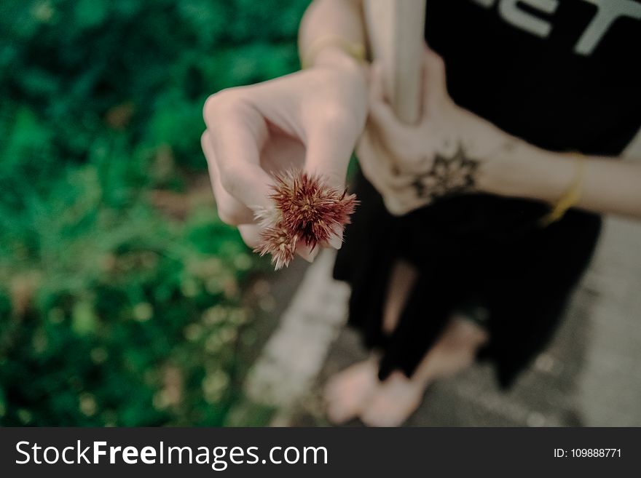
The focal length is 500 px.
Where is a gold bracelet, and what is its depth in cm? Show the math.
Pixel: (567, 195)
Edges: (545, 226), (585, 160)
Apparent size = sqrt((585 - 545)^2 + (226 - 160)^2) = 77 px
Physical size ≈ 6.7 cm
Distance = focal length * physical size / apparent size = 500 * 6.7 / 77 = 43.5 cm
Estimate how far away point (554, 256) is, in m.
0.50
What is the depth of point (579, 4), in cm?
36.5
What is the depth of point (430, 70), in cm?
41.6
